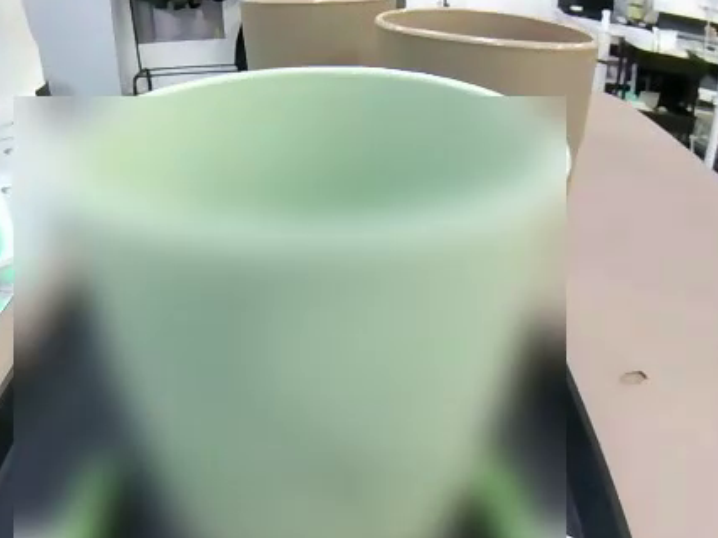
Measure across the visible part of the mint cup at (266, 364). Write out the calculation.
Real span ~ 6.0 cm
Edges: (108, 350), (508, 386)
Apparent span = sqrt((508 - 108)**2 + (386 - 350)**2) = 402 px
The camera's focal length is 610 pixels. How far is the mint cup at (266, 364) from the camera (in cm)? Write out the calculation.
Distance = focal length * real span / apparent span = 610 * 6.0 / 402 = 9.1 cm
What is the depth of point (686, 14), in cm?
215.0
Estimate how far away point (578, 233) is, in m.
0.40
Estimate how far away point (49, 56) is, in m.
3.58
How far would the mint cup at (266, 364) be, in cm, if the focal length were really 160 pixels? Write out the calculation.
Distance = focal length * real span / apparent span = 160 * 6.0 / 402 = 2.4 cm
